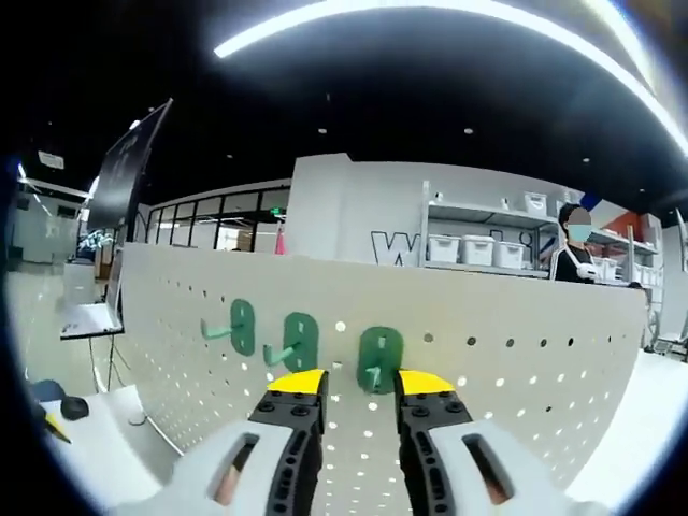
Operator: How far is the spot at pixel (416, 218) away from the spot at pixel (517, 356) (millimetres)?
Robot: The straight-line distance between the spot at pixel (416, 218) and the spot at pixel (517, 356) is 2599 millimetres.
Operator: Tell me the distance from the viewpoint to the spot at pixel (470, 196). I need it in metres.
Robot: The spot at pixel (470, 196) has a depth from the camera of 2.410 metres.
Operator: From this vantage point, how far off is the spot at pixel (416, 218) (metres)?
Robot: The spot at pixel (416, 218) is at a depth of 2.564 metres.
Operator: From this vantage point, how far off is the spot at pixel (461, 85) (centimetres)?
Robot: The spot at pixel (461, 85) lies at roughly 135.3 centimetres from the camera.
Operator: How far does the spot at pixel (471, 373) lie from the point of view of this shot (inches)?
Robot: The spot at pixel (471, 373) has a depth from the camera of 4.4 inches.
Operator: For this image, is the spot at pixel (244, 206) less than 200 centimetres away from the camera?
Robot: No.
